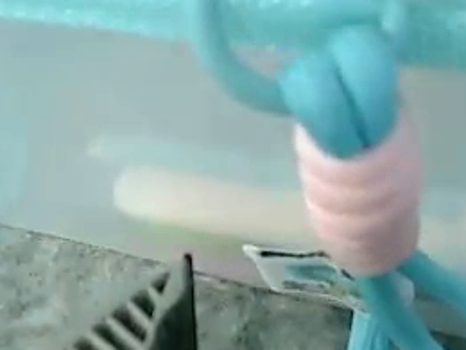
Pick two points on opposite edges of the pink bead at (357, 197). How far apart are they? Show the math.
True size ≈ 1.4 cm
Endpoints: (305, 204), (420, 190)
Size in the image = √((420 - 305)² + (204 - 190)²) = 116 px
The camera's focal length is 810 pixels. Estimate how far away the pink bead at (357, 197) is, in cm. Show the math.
Depth = focal length × true size / size in the image = 810 × 1.4 / 116 = 9.8 cm
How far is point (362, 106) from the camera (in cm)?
8.4
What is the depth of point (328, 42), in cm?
8.6
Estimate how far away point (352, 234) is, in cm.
10.0
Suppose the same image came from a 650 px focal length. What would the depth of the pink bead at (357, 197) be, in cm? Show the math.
Depth = focal length × true size / size in the image = 650 × 1.4 / 116 = 7.8 cm
